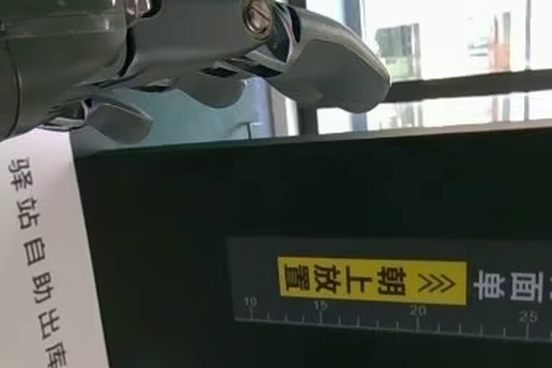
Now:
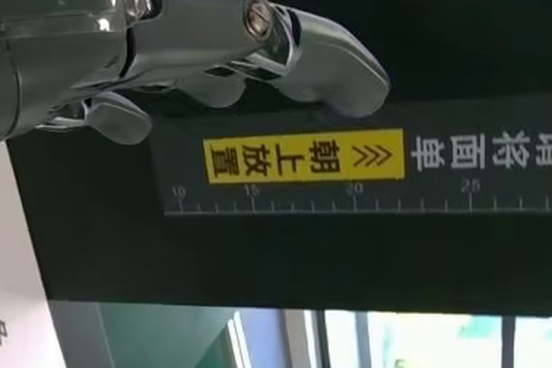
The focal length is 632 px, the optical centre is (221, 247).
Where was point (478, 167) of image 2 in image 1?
[535, 300]
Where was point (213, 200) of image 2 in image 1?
[283, 311]
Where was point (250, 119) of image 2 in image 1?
[324, 242]
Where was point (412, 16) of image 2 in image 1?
[479, 166]
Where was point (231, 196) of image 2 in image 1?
[300, 308]
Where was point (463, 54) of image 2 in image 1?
[525, 202]
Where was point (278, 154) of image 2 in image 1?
[348, 275]
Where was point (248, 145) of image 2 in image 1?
[320, 265]
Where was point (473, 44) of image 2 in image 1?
[535, 194]
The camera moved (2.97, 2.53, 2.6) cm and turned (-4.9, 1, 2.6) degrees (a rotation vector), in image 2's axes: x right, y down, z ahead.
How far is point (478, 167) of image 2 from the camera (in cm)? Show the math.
In image 1: (535, 300)
Lens distortion: small
Corrected for the turn = (535, 300) rotated by (4.9, -1, -2.6) degrees = (521, 232)
Shift in y = 232 − 167 = 65 px
Pixels from centre = 232 − 247 = -15 px
Depth = (focal length × move down − pixels from centre × move ahead) / shift = (632 × 2.53 − (-15) × 2.6) / 65 = (1598.96 − (-39)) / 65 = 1637.96 / 65 = 25.2 cm
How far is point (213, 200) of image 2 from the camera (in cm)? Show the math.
In image 1: (283, 311)
Lens distortion: small
Corrected for the turn = (283, 311) rotated by (4.9, -1, -2.6) degrees = (273, 254)
Shift in x = 273 − 213 = 60 px
Pixels from centre = 273 − 221 = 52 px
Depth = (focal length × move right − pixels from centre × move ahead) / shift = (632 × 2.97 − 52 × 2.6) / 60 = (1877.04 − 135.2) / 60 = 1741.84 / 60 = 29.0 cm
